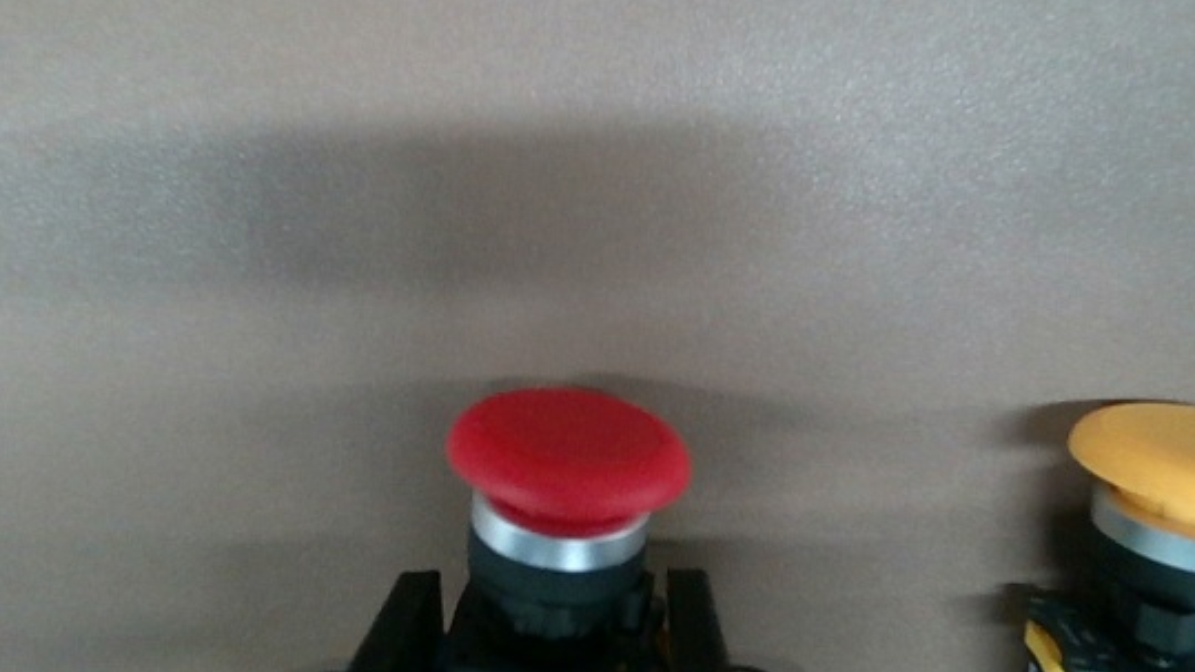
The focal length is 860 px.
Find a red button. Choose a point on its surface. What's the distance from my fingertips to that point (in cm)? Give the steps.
Where the fingertips would meet: pixel (551, 615), depth ≈ 16.4 cm
Red button: pixel (566, 460), depth ≈ 12.6 cm
Ahead = object depth − fingertip depth = 12.6 − 16.4 = -3.8 cm
Right of the fingertips ≈ 0.5 cm
Down from the fingertips ≈ -3.7 cm
Distance = √(ahead² + right² + down²) = √((-3.8)² + 0.5² + (-3.7)²) = 5.3 cm
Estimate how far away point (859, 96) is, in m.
0.144
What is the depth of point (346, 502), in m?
0.162
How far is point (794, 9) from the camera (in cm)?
14.2
